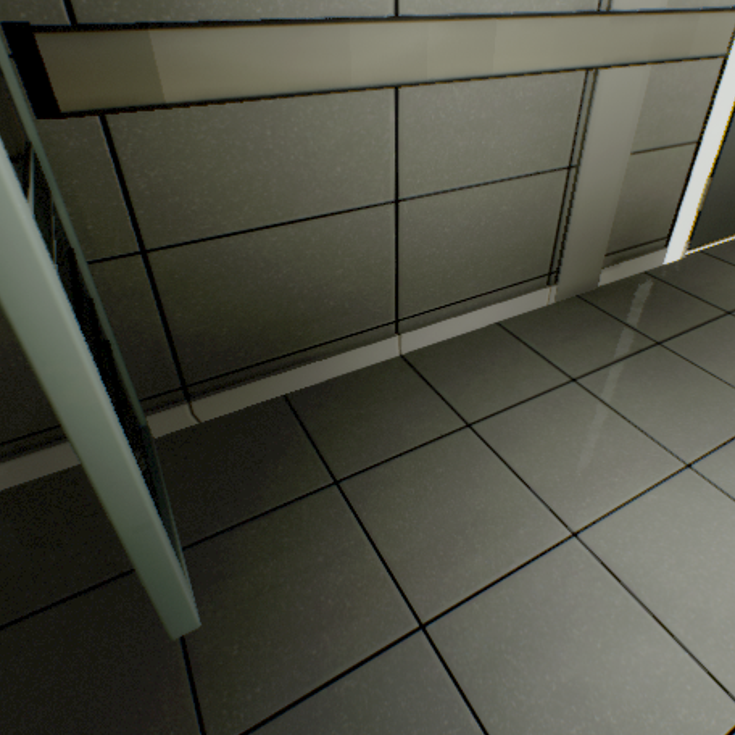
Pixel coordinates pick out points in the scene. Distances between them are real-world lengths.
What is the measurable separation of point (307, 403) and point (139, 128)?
101cm

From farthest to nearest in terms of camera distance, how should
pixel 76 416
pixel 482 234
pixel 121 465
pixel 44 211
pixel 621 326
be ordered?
1. pixel 621 326
2. pixel 482 234
3. pixel 44 211
4. pixel 121 465
5. pixel 76 416

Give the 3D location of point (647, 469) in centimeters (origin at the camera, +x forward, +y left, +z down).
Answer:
(159, -89, 32)

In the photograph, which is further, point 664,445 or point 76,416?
point 664,445

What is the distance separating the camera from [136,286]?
1.52 metres

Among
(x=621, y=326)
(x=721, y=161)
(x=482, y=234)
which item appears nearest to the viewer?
(x=482, y=234)

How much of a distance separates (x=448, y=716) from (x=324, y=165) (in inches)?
57.5

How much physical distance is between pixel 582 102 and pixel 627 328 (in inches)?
38.3

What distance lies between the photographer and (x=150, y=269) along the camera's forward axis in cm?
152

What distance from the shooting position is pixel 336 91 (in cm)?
142

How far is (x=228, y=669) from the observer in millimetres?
1221

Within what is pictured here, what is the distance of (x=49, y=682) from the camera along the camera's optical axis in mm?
1229

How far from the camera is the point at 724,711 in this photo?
108 centimetres

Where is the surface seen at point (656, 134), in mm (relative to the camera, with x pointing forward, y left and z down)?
(2158, -1295, -1043)

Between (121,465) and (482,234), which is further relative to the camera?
(482,234)

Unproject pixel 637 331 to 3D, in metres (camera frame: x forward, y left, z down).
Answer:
(2.20, -1.20, -0.17)

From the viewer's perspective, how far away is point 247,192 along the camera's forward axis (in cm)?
151

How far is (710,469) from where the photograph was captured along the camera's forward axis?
1581 mm

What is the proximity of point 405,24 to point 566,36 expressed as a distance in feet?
2.08

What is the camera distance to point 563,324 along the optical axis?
2262mm

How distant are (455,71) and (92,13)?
97 centimetres

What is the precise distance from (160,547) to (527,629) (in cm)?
85
